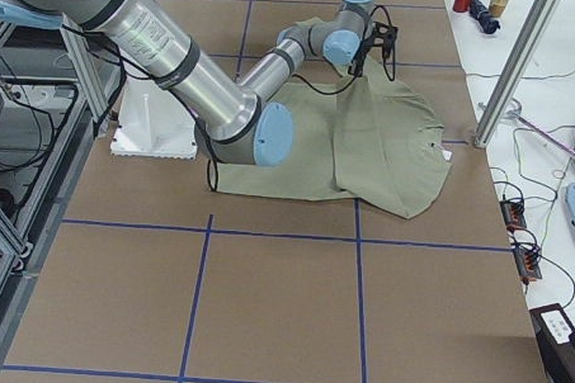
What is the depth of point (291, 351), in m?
1.058
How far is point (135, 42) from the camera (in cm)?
68.0
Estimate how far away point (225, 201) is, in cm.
131.3
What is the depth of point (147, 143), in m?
1.403
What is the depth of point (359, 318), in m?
1.107
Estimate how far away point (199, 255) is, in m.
1.208
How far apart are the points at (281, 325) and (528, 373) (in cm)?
55.3
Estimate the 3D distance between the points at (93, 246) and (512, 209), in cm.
118.6
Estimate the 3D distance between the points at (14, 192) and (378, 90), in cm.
176.4
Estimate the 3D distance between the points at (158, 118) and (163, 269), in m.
0.482
